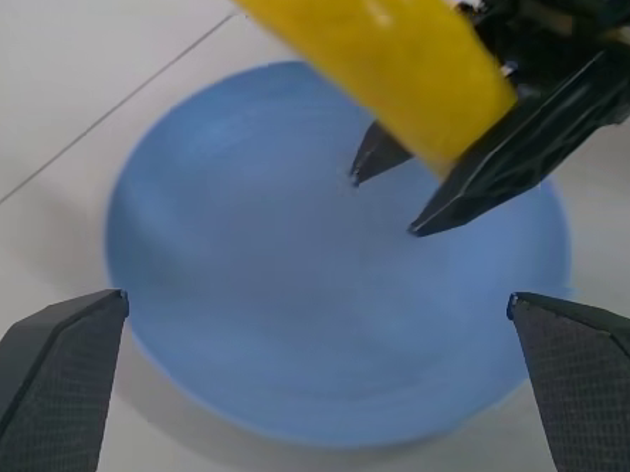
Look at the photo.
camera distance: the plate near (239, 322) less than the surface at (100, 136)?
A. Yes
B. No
A
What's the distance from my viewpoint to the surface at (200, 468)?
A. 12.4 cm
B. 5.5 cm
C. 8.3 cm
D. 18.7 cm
D
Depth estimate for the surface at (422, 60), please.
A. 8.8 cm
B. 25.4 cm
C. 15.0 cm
C
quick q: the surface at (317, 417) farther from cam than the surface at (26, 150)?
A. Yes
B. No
B
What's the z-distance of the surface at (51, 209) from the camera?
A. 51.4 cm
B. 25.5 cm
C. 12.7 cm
B
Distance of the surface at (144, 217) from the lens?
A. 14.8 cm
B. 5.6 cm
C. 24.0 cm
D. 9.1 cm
C
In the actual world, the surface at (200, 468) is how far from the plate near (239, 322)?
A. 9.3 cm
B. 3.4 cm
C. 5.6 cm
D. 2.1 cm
C
